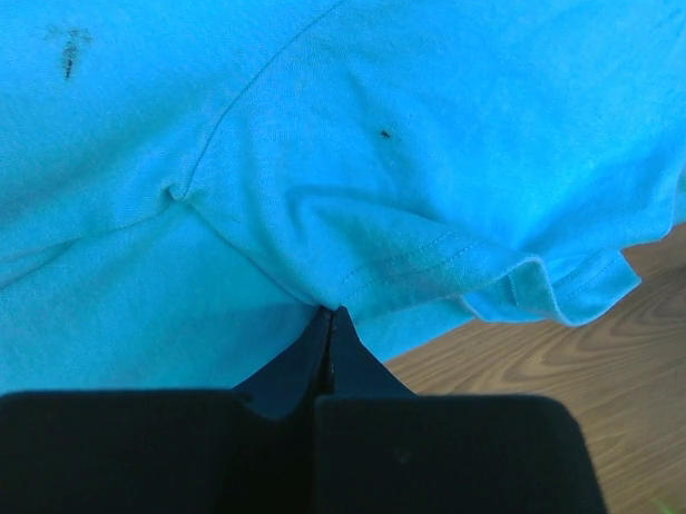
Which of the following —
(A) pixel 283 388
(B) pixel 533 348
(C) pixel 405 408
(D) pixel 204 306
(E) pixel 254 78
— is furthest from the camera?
(B) pixel 533 348

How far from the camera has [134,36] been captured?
3.80 inches

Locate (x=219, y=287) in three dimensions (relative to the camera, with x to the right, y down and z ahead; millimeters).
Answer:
(-38, 10, 137)

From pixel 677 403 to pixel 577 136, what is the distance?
0.192 m

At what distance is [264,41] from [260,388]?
0.264 ft

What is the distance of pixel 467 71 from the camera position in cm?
12.8

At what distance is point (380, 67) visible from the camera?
120 millimetres

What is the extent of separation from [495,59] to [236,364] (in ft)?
0.415

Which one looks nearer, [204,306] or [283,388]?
[283,388]

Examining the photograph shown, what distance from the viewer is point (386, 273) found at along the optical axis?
0.462 ft

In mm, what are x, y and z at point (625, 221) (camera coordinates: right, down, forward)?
(100, -12, 151)

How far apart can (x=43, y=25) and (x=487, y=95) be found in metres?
0.115

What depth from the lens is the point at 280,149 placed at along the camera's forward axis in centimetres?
12.1

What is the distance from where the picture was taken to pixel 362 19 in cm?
11.2

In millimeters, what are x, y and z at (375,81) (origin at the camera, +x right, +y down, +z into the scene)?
(9, -49, 121)

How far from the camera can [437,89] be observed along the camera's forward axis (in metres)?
0.127

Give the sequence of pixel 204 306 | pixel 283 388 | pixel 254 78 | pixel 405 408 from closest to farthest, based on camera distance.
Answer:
1. pixel 405 408
2. pixel 283 388
3. pixel 254 78
4. pixel 204 306

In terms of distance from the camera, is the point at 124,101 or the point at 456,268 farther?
the point at 456,268

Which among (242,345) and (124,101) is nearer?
(124,101)

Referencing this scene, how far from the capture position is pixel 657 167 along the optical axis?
154mm

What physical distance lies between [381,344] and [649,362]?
0.527 ft

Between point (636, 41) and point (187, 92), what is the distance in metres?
0.144

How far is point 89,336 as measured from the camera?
0.418ft
